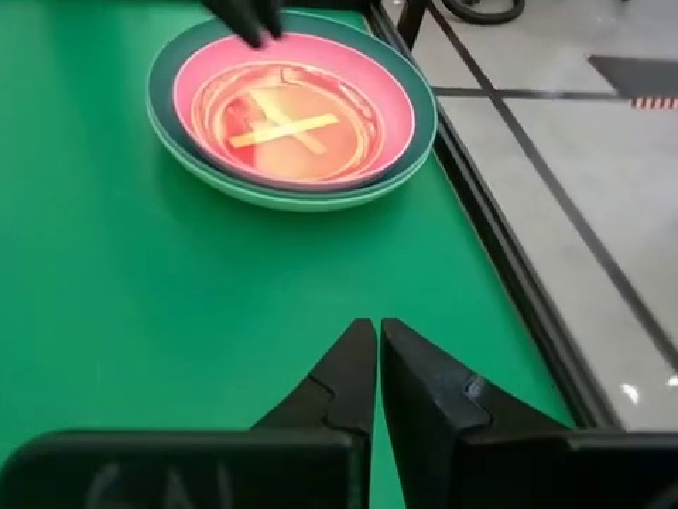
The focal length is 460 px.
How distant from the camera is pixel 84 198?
0.341 meters

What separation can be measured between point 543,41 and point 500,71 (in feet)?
1.829

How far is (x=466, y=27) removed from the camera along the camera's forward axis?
8.657ft

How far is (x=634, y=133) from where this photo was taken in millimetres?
2259

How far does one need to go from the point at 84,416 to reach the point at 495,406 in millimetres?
256

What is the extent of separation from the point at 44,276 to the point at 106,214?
6.3cm

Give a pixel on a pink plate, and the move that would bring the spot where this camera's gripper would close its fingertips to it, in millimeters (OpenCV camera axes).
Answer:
(286,120), offset (-54, -135, 288)

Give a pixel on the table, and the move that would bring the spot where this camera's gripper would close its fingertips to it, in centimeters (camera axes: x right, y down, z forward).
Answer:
[377,269], offset (2.2, -0.8, 24.5)

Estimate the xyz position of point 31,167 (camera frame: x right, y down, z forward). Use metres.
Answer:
(-0.239, -0.067, 0.349)

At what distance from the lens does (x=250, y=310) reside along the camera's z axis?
0.312 meters

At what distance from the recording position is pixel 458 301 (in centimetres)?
35.1

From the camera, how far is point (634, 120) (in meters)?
2.336

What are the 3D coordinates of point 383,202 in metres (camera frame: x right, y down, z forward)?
(0.038, -0.044, 0.399)

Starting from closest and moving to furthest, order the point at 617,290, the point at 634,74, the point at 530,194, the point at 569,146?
the point at 617,290, the point at 530,194, the point at 569,146, the point at 634,74

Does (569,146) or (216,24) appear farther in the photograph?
(569,146)

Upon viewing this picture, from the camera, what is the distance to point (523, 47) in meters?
2.604

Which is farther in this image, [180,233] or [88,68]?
[88,68]

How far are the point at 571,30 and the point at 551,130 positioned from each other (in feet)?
3.854

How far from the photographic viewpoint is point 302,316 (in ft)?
1.037
